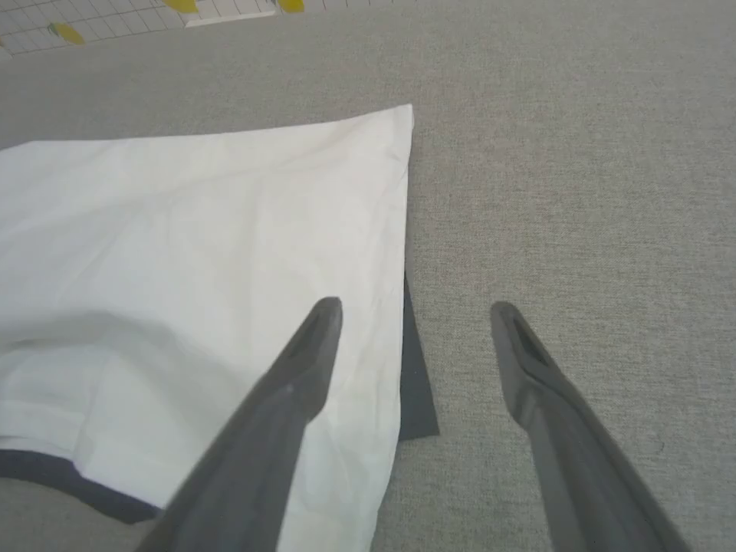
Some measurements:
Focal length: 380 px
I'd like to know the distance between the point at (215, 41) and the point at (486, 505). In cm, please. A rough figure will do. 39 cm
Which one is deeper in the image, the point at (594, 195) or the point at (603, 468)? the point at (594, 195)
Which sits in front relative to the camera, the point at (215, 41) or the point at (233, 305)? the point at (233, 305)
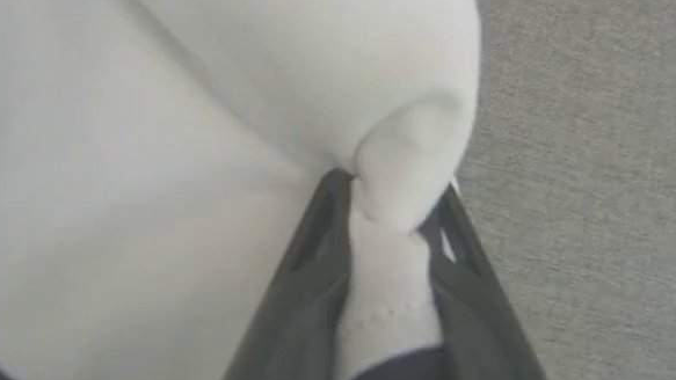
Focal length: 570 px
I'd like to know the distance between the point at (557, 26) and the point at (536, 238). In cm, please. A rough figure will do. 6 cm
